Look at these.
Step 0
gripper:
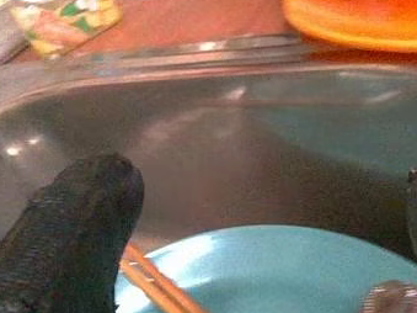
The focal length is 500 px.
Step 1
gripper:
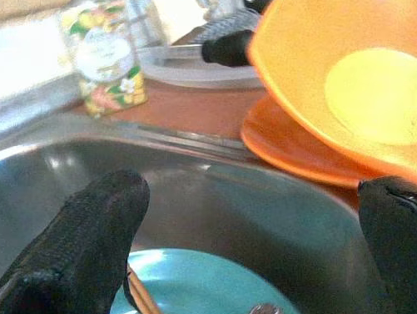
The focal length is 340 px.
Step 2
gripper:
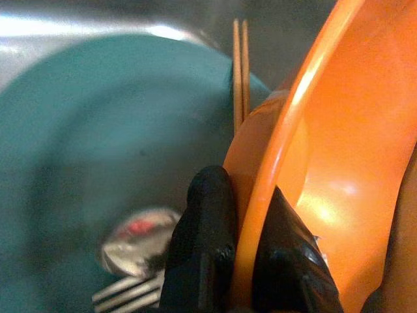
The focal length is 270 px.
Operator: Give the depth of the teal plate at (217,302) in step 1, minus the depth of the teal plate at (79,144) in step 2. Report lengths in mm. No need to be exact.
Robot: 138
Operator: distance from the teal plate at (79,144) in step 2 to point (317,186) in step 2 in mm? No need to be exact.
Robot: 148
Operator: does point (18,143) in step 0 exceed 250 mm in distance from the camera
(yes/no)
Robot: yes
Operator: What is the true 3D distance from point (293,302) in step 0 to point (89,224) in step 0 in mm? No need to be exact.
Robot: 195
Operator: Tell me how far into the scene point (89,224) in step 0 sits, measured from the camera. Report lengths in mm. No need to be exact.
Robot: 74
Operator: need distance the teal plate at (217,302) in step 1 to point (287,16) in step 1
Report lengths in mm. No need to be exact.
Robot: 225
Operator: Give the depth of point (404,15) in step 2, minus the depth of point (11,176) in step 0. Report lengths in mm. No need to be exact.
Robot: -223
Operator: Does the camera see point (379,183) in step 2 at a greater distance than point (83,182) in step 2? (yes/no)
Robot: yes
